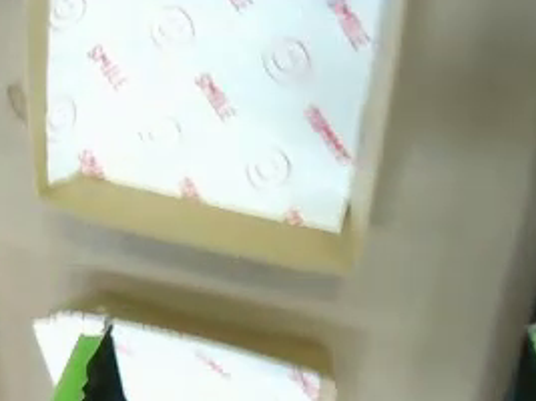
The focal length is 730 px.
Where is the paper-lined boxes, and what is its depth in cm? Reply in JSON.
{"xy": [213, 43], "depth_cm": 27.1}
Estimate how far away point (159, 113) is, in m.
0.287
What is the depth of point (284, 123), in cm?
27.7
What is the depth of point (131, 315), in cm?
31.9
